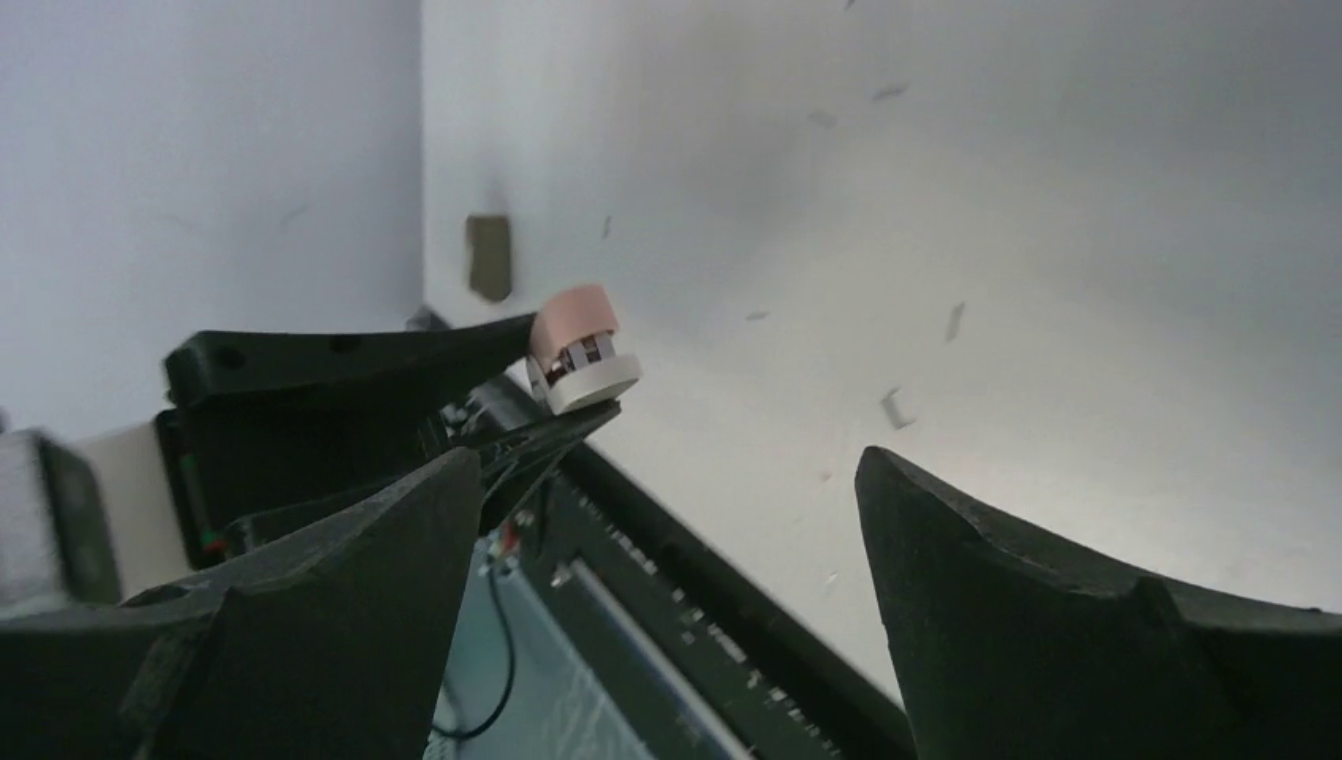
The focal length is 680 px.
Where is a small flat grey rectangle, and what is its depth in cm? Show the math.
Position in the image: (489, 258)
Edge pixels: (489, 214), (489, 301)
Span in pixels = 301 - 214 = 87 px
Actual span ≈ 6.5 cm
Distance = focal length · actual span / span in pixels = 680 · 6.5 / 87 = 50.8 cm
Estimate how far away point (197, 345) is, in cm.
19.6
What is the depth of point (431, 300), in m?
0.722
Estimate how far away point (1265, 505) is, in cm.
15.5
